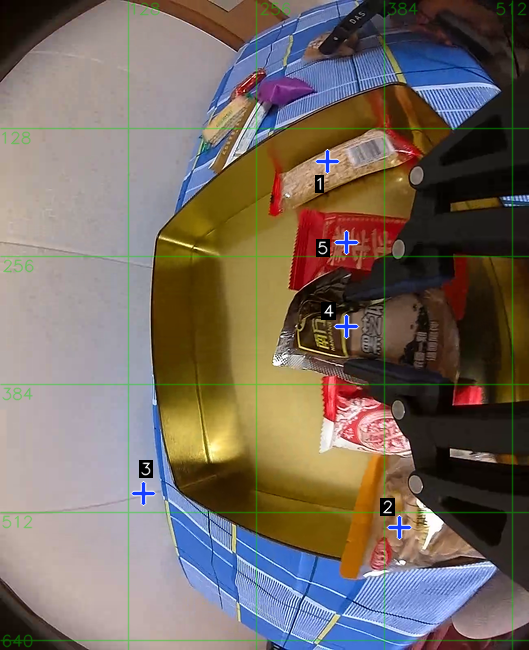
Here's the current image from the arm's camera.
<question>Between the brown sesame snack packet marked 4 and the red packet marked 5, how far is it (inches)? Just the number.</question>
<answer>2.4</answer>
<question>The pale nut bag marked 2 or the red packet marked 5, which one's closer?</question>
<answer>pale nut bag</answer>
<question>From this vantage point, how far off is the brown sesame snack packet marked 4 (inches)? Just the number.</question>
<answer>4.4</answer>
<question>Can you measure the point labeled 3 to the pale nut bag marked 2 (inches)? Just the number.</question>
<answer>16.4</answer>
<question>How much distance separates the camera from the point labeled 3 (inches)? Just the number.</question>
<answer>12.1</answer>
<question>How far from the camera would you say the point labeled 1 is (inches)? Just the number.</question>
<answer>5.5</answer>
